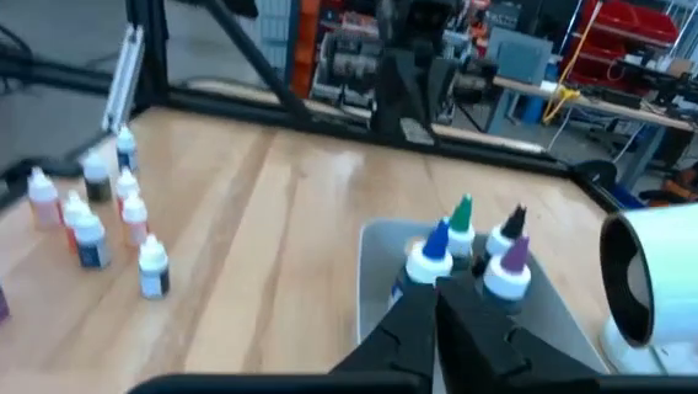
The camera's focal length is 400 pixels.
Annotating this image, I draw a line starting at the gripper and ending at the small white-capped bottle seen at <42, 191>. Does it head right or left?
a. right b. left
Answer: b
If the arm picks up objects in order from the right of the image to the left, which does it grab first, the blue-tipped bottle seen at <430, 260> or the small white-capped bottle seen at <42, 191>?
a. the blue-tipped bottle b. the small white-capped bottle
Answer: a
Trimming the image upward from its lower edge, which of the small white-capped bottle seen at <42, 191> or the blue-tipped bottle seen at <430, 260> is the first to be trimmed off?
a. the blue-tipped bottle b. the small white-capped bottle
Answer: a
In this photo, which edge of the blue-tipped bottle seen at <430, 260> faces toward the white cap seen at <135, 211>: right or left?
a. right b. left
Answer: b
